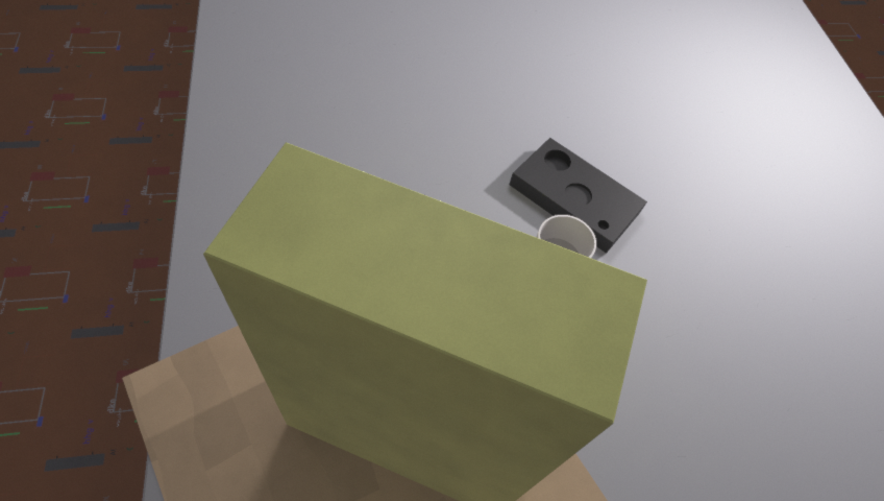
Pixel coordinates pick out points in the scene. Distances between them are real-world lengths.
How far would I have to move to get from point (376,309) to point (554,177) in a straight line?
0.377 m
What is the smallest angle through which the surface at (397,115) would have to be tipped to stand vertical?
90 deg
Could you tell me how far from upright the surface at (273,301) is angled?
0 deg
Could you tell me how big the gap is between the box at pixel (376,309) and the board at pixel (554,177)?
0.190 m
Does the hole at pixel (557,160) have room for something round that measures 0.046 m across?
nope
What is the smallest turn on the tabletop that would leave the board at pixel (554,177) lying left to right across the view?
40 deg
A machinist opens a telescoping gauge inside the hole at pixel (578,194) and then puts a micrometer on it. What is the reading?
0.027 m
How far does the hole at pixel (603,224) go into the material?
0.007 m
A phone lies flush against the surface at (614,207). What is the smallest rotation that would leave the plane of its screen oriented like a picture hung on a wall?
90 deg
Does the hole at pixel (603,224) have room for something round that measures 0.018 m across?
nope
